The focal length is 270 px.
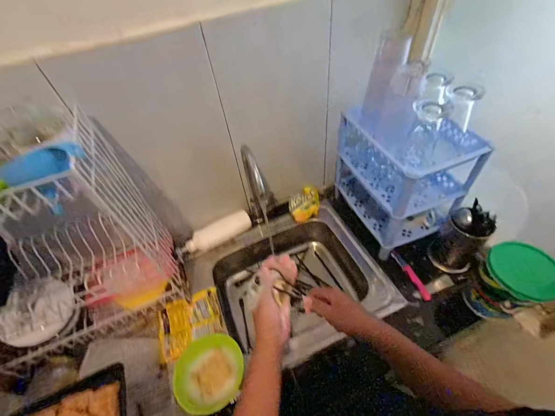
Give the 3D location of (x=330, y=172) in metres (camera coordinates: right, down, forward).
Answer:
(0.190, -0.126, 0.950)

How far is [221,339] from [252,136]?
2.240 feet

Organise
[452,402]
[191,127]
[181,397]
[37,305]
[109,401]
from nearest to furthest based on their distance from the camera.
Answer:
1. [452,402]
2. [109,401]
3. [181,397]
4. [37,305]
5. [191,127]

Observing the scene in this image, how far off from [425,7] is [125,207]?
906mm

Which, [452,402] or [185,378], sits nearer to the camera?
[452,402]

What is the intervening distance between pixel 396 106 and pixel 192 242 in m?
0.69

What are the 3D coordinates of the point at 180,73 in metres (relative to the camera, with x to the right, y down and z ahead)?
(-0.320, -0.442, 0.878)

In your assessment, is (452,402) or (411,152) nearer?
(452,402)

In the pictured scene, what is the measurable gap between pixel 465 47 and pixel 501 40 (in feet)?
0.28

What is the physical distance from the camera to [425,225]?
0.81 meters

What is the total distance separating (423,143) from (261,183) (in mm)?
385

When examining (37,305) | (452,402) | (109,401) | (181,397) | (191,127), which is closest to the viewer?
(452,402)

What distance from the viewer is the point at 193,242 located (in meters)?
0.85

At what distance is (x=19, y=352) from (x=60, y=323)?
4.17 inches

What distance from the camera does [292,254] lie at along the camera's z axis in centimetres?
100.3

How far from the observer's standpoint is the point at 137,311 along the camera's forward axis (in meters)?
0.72

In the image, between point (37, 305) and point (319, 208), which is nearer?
point (37, 305)

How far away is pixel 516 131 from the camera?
0.60m

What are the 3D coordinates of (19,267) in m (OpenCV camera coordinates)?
(-0.608, 0.142, 0.629)

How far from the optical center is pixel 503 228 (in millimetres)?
656

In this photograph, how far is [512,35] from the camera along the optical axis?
572 mm

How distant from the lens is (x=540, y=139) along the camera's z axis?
565 millimetres

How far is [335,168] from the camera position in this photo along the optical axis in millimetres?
924
